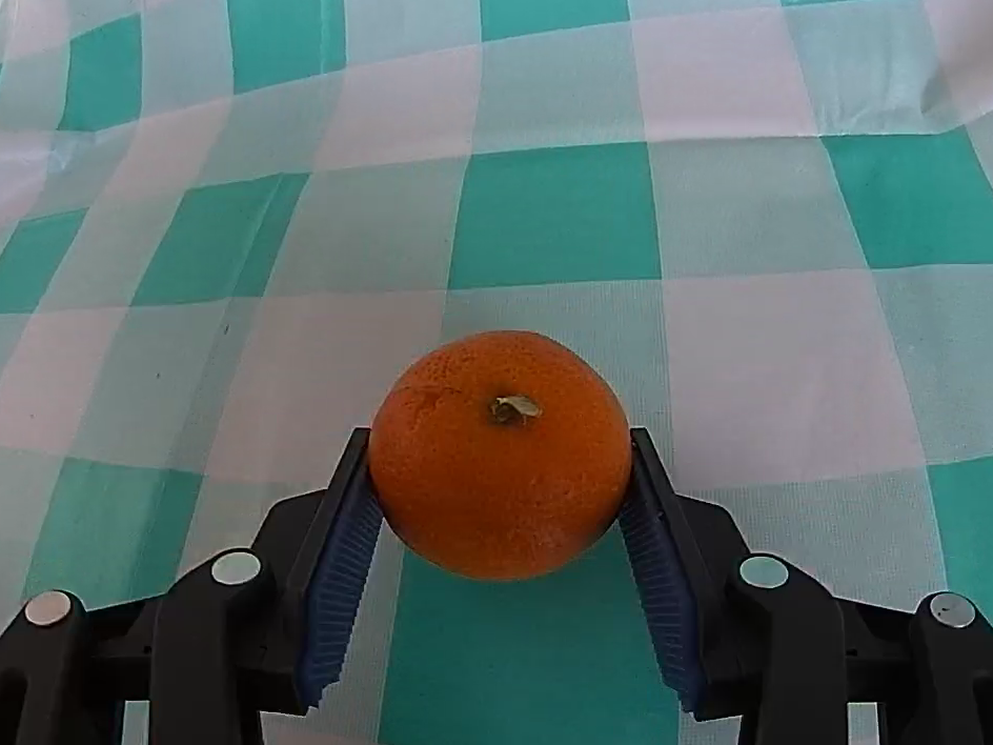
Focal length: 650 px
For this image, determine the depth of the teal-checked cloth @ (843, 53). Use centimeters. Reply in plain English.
Its depth is about 19.3 cm.
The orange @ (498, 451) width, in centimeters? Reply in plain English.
roughly 4.3 cm
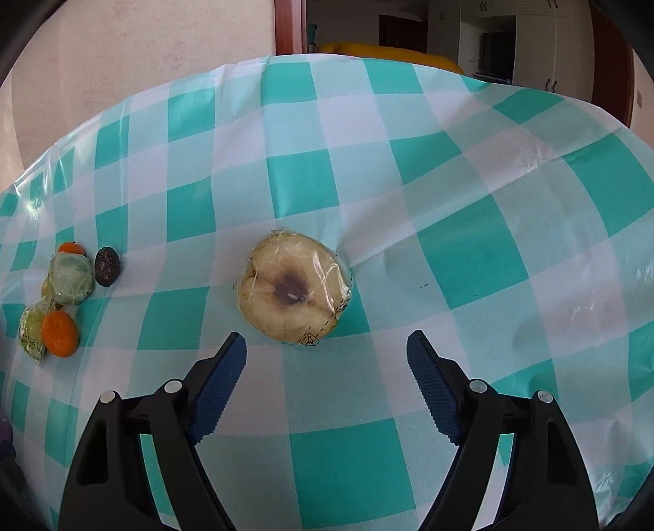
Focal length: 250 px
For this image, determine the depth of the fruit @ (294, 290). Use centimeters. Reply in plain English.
Its depth is about 13.4 cm.
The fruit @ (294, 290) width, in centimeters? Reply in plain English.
roughly 5.8 cm
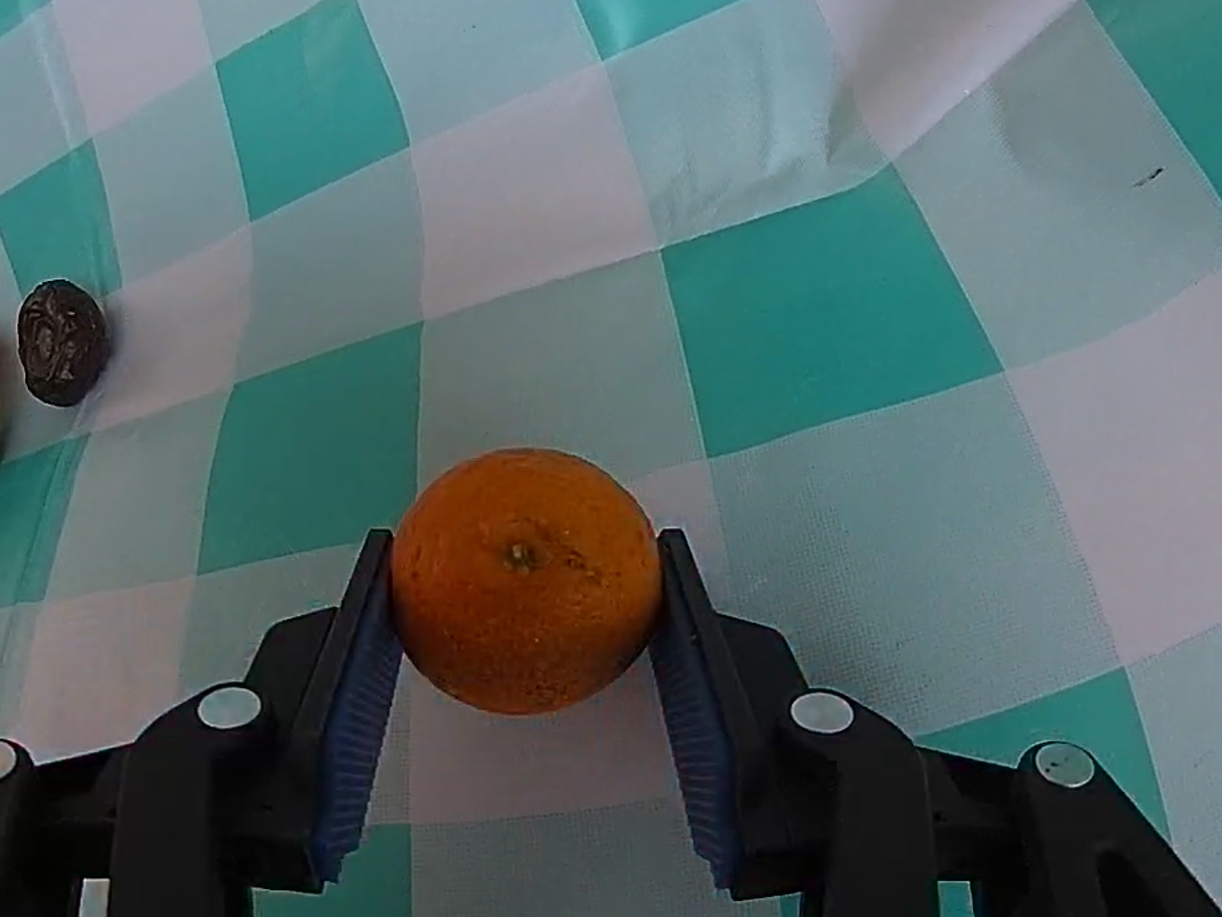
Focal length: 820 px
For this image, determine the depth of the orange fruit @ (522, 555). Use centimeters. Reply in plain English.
Its depth is about 9.6 cm.
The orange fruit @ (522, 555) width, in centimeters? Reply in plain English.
roughly 3.4 cm
